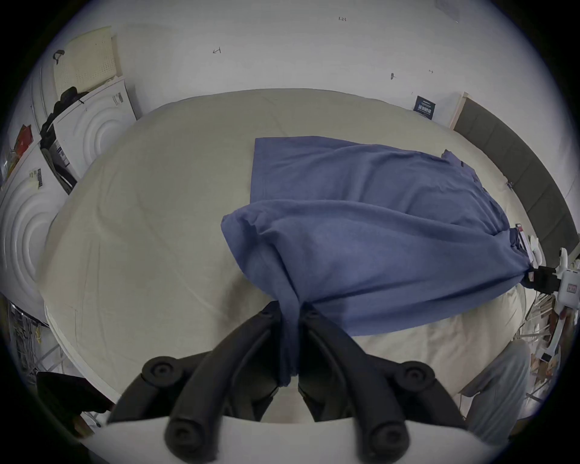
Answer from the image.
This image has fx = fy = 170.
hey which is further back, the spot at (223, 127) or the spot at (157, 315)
spot at (223, 127)
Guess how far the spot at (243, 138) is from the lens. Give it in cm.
30
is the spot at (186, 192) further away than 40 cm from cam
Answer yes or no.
no
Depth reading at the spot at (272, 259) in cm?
13
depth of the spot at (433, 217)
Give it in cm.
19
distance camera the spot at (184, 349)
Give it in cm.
11
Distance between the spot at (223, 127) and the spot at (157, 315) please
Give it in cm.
40
